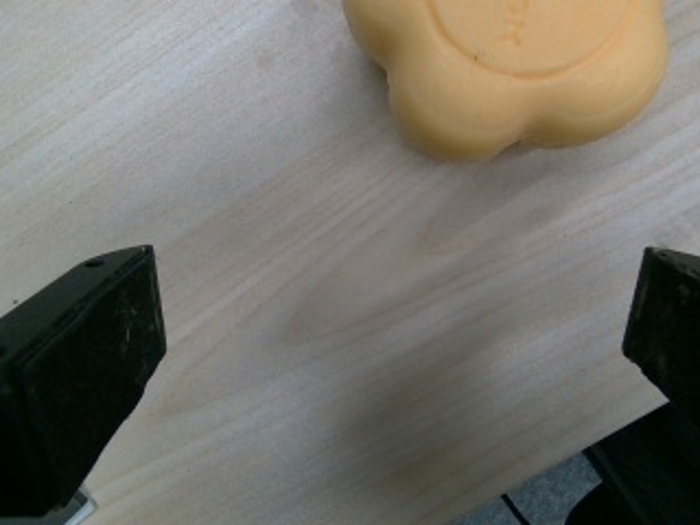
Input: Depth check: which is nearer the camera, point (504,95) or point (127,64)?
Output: Looking at point (504,95) and point (127,64), what sits nearer the lens is point (504,95).
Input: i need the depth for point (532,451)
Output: Point (532,451) sits 12.9 cm from the camera.
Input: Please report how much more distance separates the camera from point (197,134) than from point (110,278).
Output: Depth-wise, point (197,134) exceeds point (110,278) by 4.6 cm.
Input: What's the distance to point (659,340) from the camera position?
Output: In this image, the depth of point (659,340) is roughly 8.2 cm.
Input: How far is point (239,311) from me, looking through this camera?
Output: Point (239,311) has a depth from the camera of 12.9 cm.
